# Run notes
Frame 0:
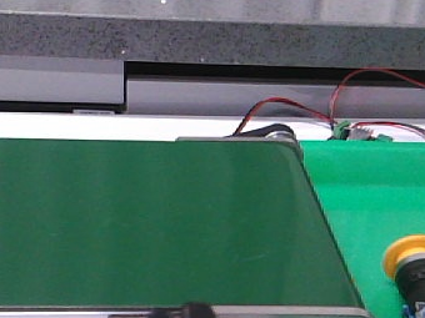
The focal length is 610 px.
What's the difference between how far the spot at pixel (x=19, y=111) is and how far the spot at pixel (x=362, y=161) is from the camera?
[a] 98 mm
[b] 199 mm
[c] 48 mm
[a] 98 mm

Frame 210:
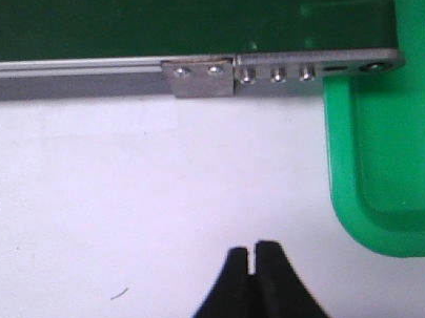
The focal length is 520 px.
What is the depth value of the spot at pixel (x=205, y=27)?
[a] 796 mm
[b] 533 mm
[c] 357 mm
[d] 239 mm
[d] 239 mm

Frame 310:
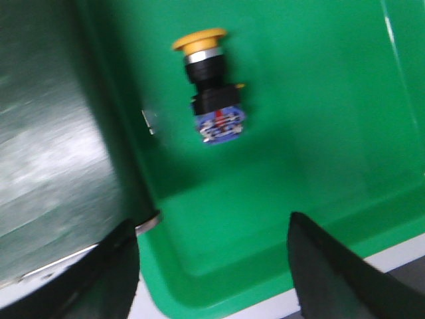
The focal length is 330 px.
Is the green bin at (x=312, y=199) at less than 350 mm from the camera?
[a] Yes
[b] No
[a] Yes

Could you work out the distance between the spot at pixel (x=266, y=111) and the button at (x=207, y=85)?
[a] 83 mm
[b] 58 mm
[b] 58 mm

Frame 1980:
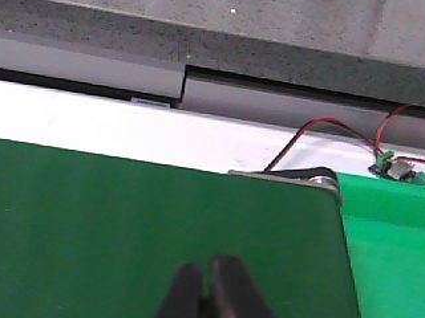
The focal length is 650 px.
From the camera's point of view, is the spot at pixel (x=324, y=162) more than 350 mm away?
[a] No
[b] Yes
[b] Yes

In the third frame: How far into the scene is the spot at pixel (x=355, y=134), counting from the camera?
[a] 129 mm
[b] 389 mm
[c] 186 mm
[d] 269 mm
[d] 269 mm

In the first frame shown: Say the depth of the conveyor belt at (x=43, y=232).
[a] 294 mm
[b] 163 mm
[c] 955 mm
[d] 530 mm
[a] 294 mm

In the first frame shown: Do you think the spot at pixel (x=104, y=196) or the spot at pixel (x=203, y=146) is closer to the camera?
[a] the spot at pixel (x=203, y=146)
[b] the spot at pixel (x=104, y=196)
[b] the spot at pixel (x=104, y=196)

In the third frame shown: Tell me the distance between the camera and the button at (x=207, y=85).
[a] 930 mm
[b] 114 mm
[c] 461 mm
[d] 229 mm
[d] 229 mm

